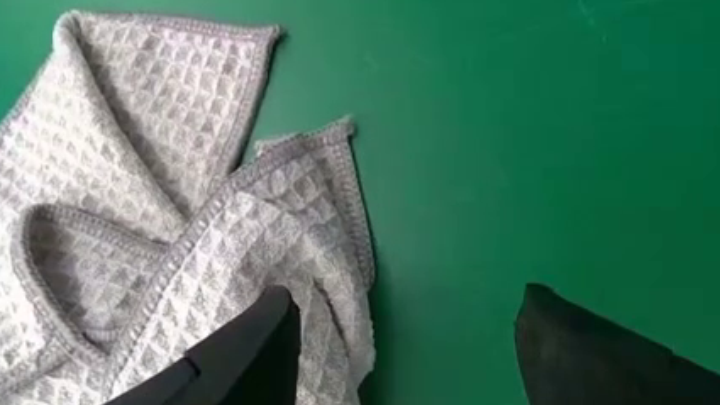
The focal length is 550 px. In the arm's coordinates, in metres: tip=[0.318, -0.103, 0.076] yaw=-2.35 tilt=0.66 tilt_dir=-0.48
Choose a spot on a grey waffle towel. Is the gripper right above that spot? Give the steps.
Grey waffle towel: at (148, 299)
Going straight down, the gripper lands at: (434, 335)
Gap right in the picture ~ -0.078 m
Gap up in the picture ~ 0.010 m
Picture right, in the arm's axes = (cos(yaw), sin(yaw)) = (cos(-2.35), sin(-2.35)) = (-0.703, -0.711)
Picture up, in the arm's axes = (-sin(yaw), cos(yaw)) = (0.711, -0.703)
Move = gap right * picture right + gap up * picture up = -0.078 * (-0.703, -0.711) + 0.010 * (0.711, -0.703) = (0.062, 0.048) m
New position = tip + move = (0.318, -0.103) + (0.062, 0.048) = (0.380, -0.055) m
Length of the move = sqrt(0.062**2 + 0.048**2) = 0.078 m
Lined up (within 0.02 m)? 0.078 >= 0.02, so no
